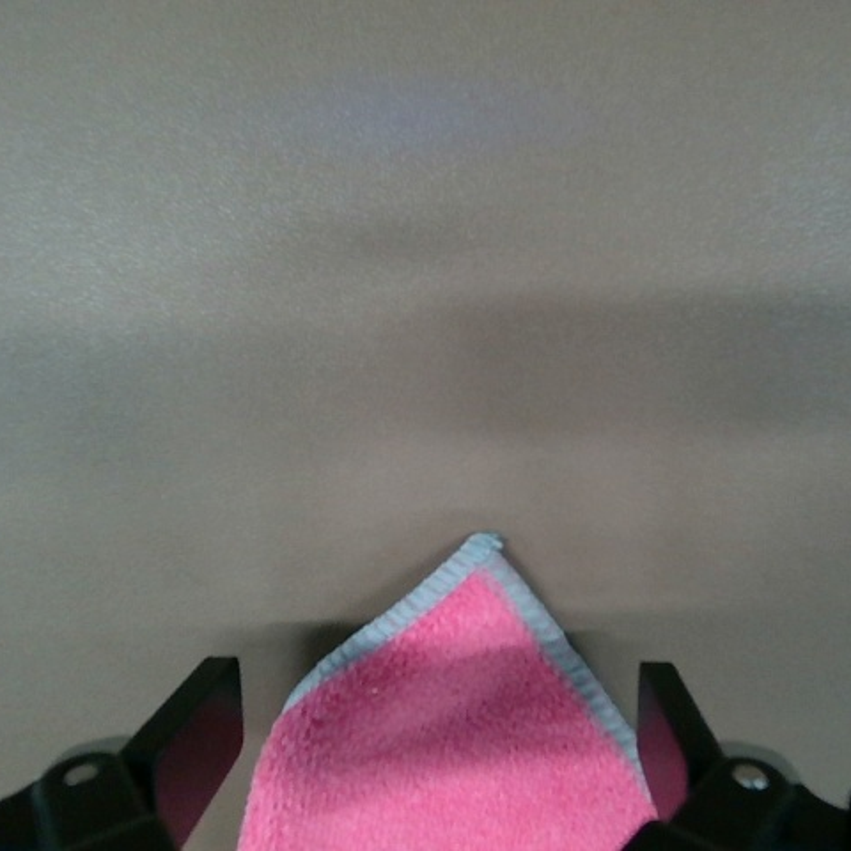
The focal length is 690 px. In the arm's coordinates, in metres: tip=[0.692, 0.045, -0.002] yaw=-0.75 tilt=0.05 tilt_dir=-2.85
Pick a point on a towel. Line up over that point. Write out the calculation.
Towel: at (454, 727)
Spot straight below the gripper: (446, 677)
Offset right in the image ≈ 0.002 m
Offset up in the image ≈ -0.012 m
Image right, in the arm's axes = (cos(yaw), sin(yaw)) = (cos(-0.75), sin(-0.75)) = (0.732, -0.682)
Image up, in the arm's axes = (-sin(yaw), cos(yaw)) = (0.682, 0.732)
Move = offset right × image right + offset up × image up = 0.002 × (0.732, -0.682) + (-0.012) × (0.682, 0.732) = (-0.007, -0.010) m
New position = tip + move = (0.692, 0.045) + (-0.007, -0.010) = (0.685, 0.035) m
Distance to move = √((-0.007)² + (-0.010)²) = 0.012 m
Lined up before moving (within 0.02 m)? 0.012 < 0.02, so yes
